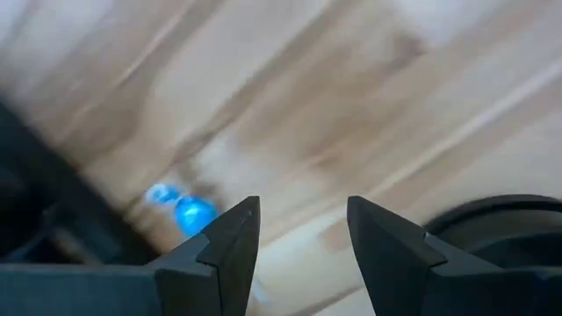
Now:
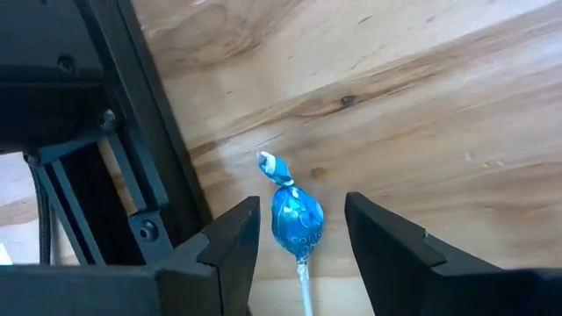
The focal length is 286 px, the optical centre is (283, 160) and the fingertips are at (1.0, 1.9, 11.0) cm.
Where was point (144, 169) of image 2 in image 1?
[93, 239]
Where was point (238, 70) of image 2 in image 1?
[131, 144]
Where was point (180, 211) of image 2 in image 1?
[130, 253]
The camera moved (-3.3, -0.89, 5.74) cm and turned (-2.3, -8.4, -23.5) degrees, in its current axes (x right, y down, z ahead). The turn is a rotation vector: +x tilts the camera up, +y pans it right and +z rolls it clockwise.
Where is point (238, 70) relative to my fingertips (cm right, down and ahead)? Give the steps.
Same point in image 1: (131, 144)
Lens distortion: small
With the camera's turn undone = (131, 144) rotated by (2.3, 8.4, 23.5) degrees = (199, 86)
Shift in x = 199 − 238 = -39 px
Pixels from centre = 199 − 283 = -84 px
Depth = (focal length × move right − pixels from centre × move ahead) / shift = (286 × (-3.3) − (-84) × 5.74) / (-39) = (-943.8 − (-482.16)) / (-39) = -461.64 / (-39) = 11.8 cm
Right of the camera = (x − centre x) × depth / focal length = (238 − 283) × 11.8 / 286 = -1.9 cm
Down from the camera = (y − centre y) × depth / focal length = (70 − 160) × 11.8 / 286 = -3.7 cm
From the fingertips = (right, down, depth) − fingertips = (-1.9, -3.7, 11.8) − (1.0, 1.9, 11.0) = (-2.9, -5.6, 0.8) cm
Between the fingers? no
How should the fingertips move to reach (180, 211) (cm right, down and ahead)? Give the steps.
Same point in image 1: (130, 253)
Lens distortion: small
With the camera's turn undone = (130, 253) rotated by (2.3, 8.4, 23.5) degrees = (161, 180)
Shift in y = 180 − 211 = -31 px
Pixels from centre = 180 − 160 = 20 px
Depth = (focal length × move down − pixels from centre × move ahead) / shift = (286 × (-0.89) − 20 × 5.74) / (-31) = (-254.54 − 114.8) / (-31) = -369.34 / (-31) = 11.9 cm
Right of the camera = (x − centre x) × depth / focal length = (180 − 283) × 11.9 / 286 = -4.3 cm
Down from the camera = (y − centre y) × depth / focal length = (211 − 160) × 11.9 / 286 = 2.1 cm
From the fingertips = (right, down, depth) − fingertips = (-4.3, 2.1, 11.9) − (1.0, 1.9, 11.0) = (-5.3, 0.2, 0.9) cm
Between the fingers? no
